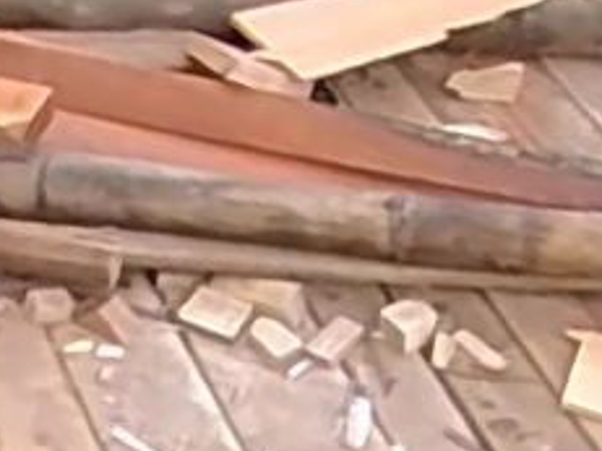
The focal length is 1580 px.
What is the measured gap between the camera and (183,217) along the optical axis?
5.091ft

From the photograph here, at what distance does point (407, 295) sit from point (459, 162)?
0.156m

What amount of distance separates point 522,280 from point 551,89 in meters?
0.405

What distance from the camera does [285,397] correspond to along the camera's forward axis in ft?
4.913

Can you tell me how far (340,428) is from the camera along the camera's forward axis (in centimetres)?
147.6

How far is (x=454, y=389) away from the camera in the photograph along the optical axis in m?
1.514

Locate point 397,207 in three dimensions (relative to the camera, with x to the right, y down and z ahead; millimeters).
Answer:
(93, -18, 1527)

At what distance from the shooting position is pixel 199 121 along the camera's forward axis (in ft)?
5.458

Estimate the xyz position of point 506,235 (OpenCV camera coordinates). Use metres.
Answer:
(0.198, 0.010, 1.511)

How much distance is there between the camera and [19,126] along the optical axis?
1606mm

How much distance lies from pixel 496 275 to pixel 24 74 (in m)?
0.526

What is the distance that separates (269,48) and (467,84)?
0.871 feet

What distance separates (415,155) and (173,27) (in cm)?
35.2

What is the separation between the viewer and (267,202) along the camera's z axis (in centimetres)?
153.8

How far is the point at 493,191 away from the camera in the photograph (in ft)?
5.322

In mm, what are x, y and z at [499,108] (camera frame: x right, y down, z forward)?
(234, -138, 1868)

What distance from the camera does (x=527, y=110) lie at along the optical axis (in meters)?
1.883

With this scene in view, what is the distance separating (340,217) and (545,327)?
239 millimetres
